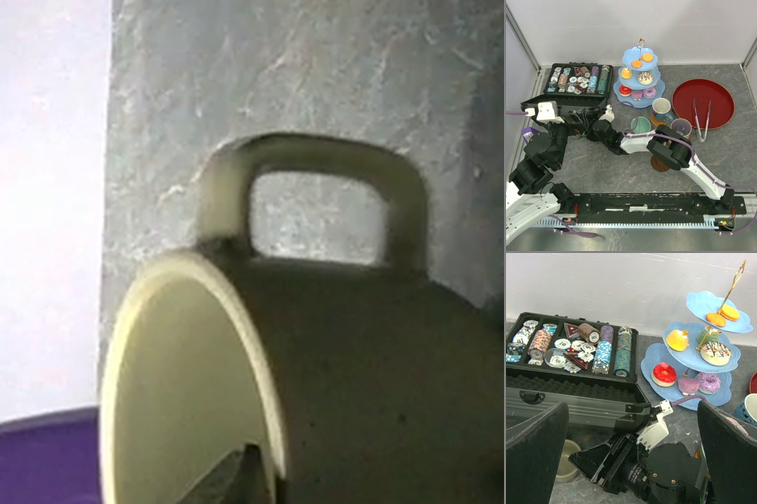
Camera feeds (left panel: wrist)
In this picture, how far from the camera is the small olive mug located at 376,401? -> approximately 13.8 centimeters
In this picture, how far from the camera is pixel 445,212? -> approximately 19.2 centimeters
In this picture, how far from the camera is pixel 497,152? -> approximately 17.8 centimeters
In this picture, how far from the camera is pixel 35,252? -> approximately 46.3 centimeters
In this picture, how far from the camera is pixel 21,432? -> approximately 27.9 centimeters
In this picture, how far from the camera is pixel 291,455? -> approximately 13.0 centimeters
